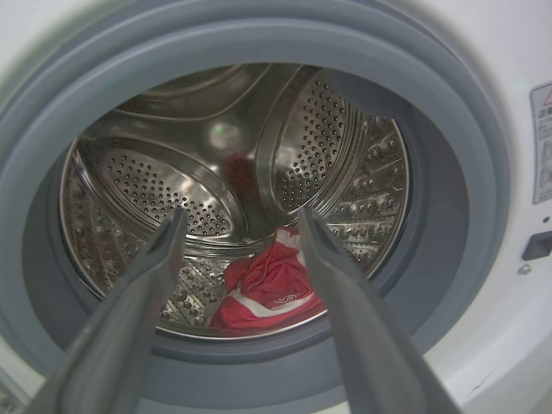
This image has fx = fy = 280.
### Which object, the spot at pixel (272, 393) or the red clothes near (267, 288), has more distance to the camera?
red clothes near (267, 288)

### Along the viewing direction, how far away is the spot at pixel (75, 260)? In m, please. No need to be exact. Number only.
0.24

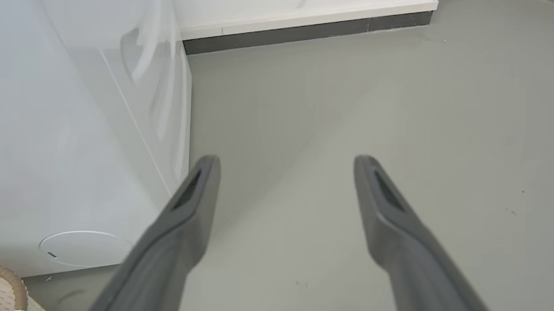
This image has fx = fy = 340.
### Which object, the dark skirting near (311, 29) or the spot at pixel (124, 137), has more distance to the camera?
dark skirting near (311, 29)

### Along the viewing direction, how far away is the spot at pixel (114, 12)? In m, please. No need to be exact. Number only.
0.36

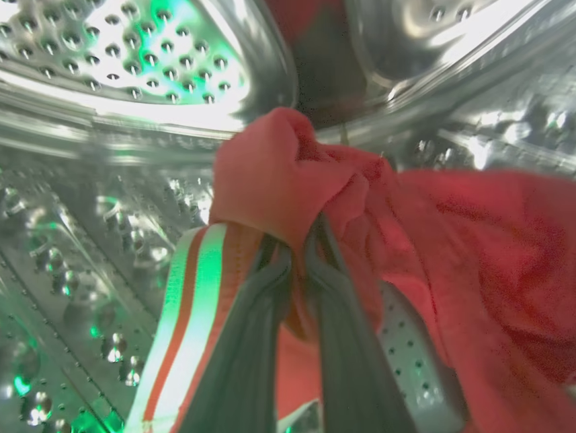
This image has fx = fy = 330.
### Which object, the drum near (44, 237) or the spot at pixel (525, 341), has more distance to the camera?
drum near (44, 237)

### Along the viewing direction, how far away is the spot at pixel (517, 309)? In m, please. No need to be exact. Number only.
0.17

